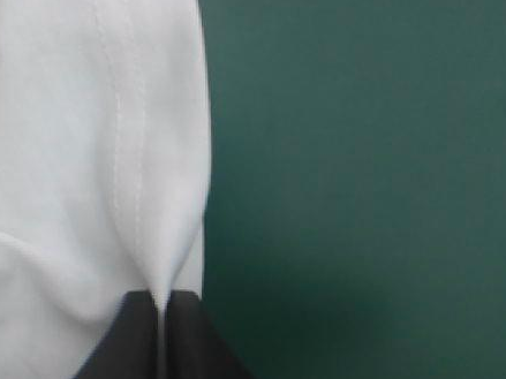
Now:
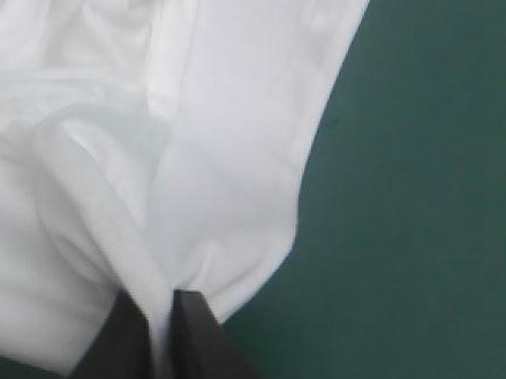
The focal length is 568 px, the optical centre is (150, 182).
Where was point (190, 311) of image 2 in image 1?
on the gripper
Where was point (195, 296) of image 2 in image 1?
on the gripper
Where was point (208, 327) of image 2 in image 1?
on the gripper
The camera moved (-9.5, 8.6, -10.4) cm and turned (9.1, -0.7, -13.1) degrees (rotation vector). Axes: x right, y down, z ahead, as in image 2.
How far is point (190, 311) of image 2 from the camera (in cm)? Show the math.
In image 1: it moves with the camera, so can't triangulate
Estimated depth ≈ 10.6 cm
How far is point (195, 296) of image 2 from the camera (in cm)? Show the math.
In image 1: it moves with the camera, so can't triangulate
Estimated depth ≈ 11.5 cm
